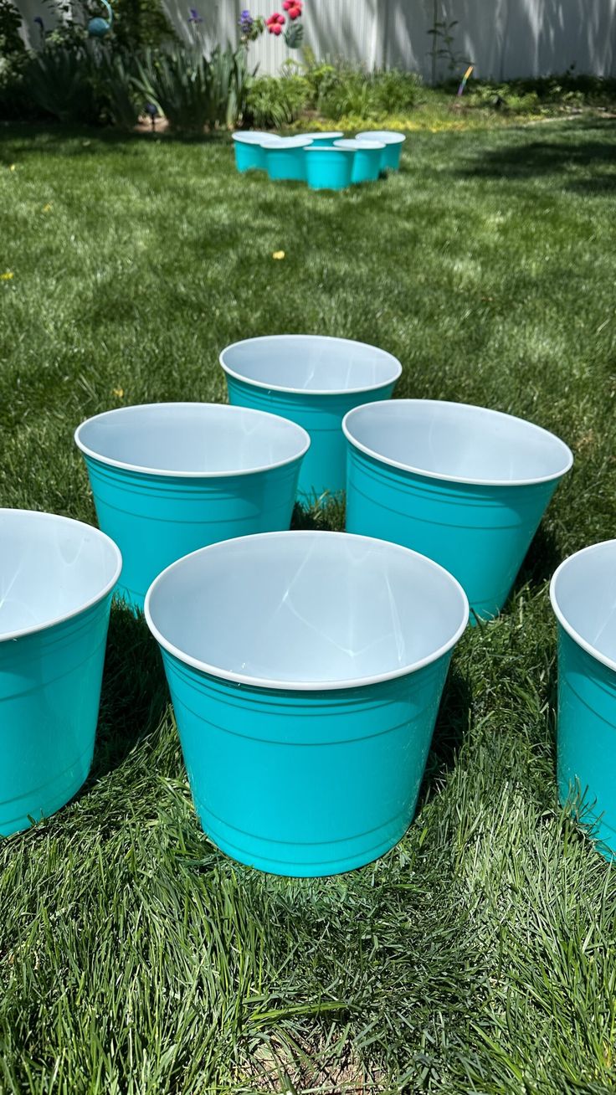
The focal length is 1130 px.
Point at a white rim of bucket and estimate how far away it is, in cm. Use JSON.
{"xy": [308, 685], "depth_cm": 90.9}
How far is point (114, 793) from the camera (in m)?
1.122
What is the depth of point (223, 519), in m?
1.238
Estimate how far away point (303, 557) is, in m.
1.177
